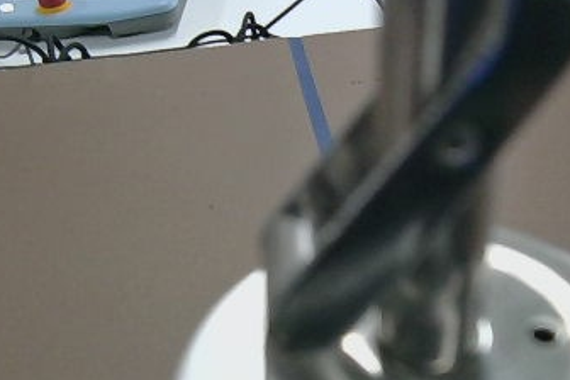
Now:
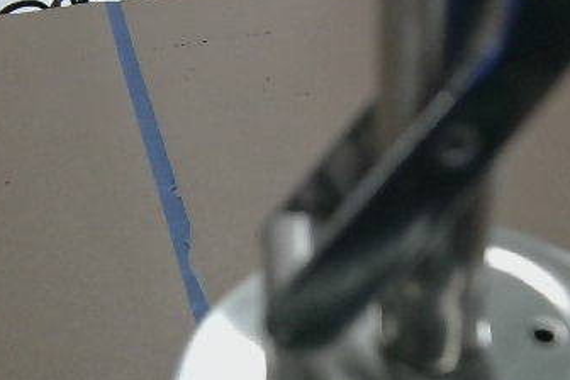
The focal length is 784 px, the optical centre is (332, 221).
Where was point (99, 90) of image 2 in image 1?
[285, 124]
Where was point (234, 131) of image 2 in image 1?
hidden
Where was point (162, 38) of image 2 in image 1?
[338, 75]
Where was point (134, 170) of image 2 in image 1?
hidden
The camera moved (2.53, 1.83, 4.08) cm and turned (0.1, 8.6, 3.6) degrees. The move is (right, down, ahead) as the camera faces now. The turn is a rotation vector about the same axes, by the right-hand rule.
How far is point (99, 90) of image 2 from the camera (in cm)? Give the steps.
In image 1: (285, 124)
Lens distortion: small
Corrected for the turn = (285, 124) rotated by (-0.1, -8.6, -3.6) degrees = (159, 130)
Disparity in x = 159 - 99 = 60 px
Pixels from centre = 159 - 332 = -173 px
Depth = (focal length * move right - pixels from centre * move ahead) / disparity = (784 * 2.53 - (-173) * 4.08) / 60 = (1983.52 - (-705.84)) / 60 = 2689.36 / 60 = 44.8 cm
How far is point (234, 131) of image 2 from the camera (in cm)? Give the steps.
In image 1: hidden, so can't triangulate
Depth ~ 42.6 cm
